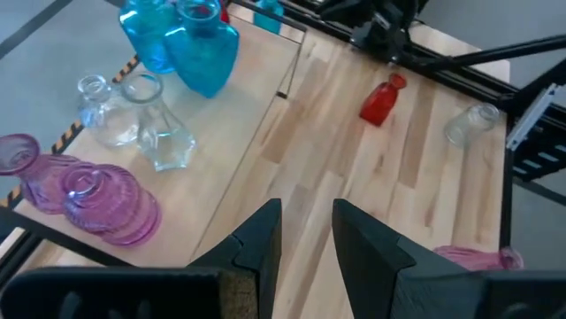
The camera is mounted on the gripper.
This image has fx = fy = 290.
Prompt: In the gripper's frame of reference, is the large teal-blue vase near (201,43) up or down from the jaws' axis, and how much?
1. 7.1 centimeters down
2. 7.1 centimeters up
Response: 2.

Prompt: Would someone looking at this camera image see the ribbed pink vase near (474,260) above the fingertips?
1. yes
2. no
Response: 2.

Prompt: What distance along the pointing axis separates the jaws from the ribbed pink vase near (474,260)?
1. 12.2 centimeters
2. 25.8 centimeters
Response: 2.

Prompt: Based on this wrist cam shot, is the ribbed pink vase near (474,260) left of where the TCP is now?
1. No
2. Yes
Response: 1.

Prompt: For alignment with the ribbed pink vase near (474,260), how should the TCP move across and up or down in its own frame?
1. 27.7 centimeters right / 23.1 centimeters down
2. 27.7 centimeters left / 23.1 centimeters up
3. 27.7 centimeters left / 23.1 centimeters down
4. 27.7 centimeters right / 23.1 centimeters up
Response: 1.

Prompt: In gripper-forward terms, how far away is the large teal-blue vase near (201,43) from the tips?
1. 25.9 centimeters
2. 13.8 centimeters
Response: 1.

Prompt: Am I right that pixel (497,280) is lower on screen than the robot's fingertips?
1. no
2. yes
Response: 2.

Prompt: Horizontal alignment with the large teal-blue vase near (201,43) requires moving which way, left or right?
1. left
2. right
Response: 1.

